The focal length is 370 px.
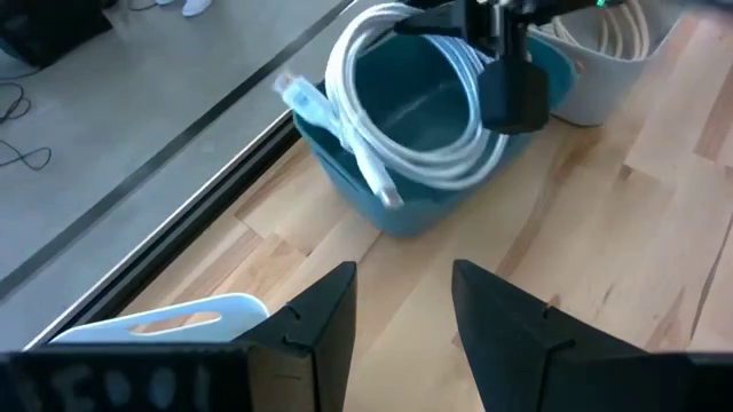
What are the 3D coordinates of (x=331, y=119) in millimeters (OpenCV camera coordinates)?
(-30, -69, 286)

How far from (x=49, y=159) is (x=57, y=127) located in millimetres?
201

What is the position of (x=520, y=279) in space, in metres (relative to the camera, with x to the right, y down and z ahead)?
(0.117, 0.054, 0.287)

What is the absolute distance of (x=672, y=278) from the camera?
27.5 cm

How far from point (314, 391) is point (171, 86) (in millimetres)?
2112

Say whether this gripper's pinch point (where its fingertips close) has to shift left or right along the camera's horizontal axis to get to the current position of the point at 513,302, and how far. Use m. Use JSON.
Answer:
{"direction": "right", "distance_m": 0.019}

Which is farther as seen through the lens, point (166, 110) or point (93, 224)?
point (166, 110)

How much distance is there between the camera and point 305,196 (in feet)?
1.140

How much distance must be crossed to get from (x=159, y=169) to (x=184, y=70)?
25.19 inches

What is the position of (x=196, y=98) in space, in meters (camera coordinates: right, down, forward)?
(-0.826, -0.527, 1.756)

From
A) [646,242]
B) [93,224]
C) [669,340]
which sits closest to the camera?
[669,340]

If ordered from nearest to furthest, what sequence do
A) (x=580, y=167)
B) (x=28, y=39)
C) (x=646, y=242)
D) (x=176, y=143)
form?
1. (x=646, y=242)
2. (x=580, y=167)
3. (x=176, y=143)
4. (x=28, y=39)

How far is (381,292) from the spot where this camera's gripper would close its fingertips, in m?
0.189

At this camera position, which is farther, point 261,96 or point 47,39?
point 47,39

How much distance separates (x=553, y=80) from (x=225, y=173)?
0.974 ft

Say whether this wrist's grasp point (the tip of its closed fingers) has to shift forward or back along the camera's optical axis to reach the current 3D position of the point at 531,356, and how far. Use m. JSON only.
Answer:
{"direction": "back", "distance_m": 0.047}

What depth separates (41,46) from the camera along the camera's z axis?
76.16 inches

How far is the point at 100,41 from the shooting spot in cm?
207.7

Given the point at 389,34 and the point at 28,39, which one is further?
the point at 28,39

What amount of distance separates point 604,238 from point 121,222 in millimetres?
1611

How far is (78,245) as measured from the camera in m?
1.389

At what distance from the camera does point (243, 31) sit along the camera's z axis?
2003 mm

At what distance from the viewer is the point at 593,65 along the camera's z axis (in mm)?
298

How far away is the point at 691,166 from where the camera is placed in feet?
1.054

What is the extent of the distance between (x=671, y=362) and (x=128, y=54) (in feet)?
8.289

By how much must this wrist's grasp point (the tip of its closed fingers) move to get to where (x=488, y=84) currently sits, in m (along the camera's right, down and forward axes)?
(0.062, -0.096, 0.116)

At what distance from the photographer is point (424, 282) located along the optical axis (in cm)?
29.4
